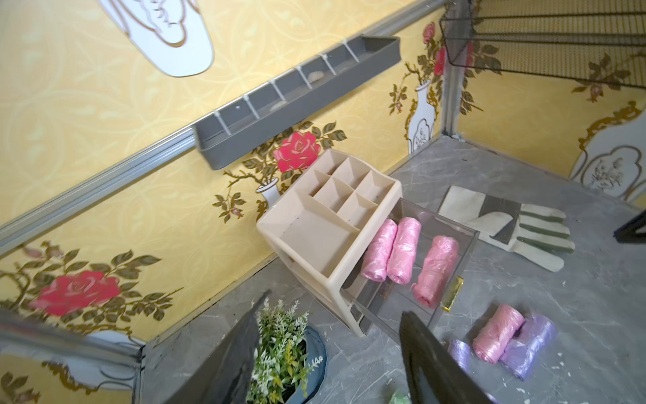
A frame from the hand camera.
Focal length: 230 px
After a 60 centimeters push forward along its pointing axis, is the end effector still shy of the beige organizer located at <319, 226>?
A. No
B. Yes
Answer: A.
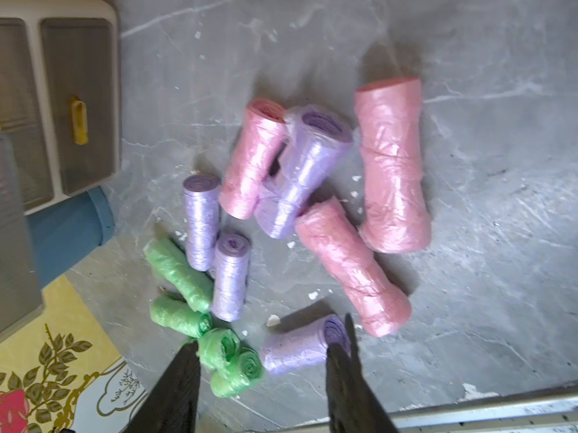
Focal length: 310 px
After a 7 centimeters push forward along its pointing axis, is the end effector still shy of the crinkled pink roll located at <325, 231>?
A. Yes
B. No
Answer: A.
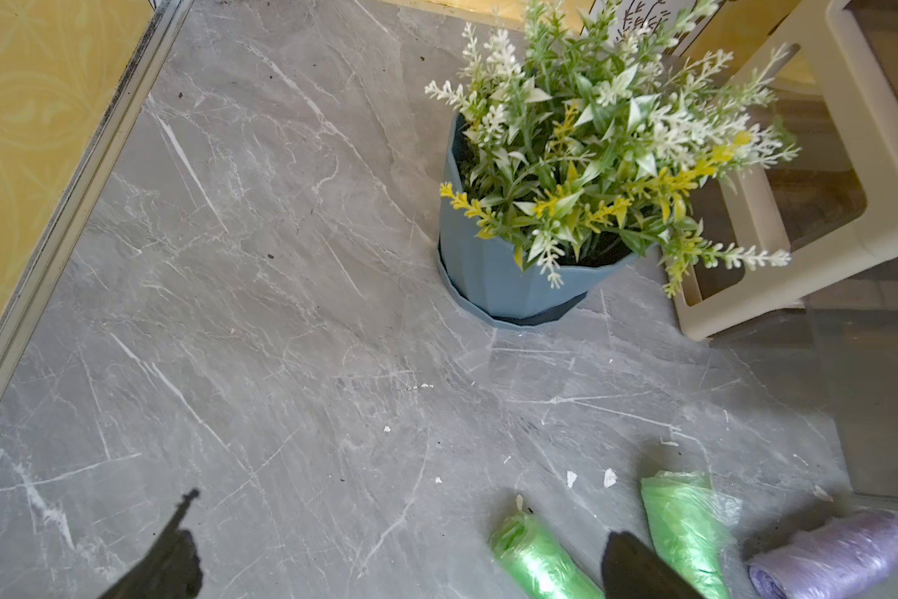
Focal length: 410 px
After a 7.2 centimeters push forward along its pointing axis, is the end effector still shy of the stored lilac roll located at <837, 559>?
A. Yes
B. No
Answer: A.
